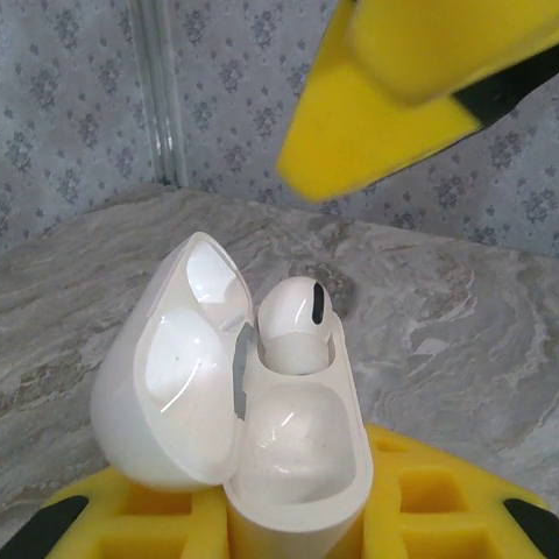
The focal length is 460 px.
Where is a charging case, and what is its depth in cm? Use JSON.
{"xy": [192, 414], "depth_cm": 6.0}
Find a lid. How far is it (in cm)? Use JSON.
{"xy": [186, 360], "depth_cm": 6.6}
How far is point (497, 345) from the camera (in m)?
0.41
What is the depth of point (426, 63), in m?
0.07
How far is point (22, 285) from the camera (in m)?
0.49
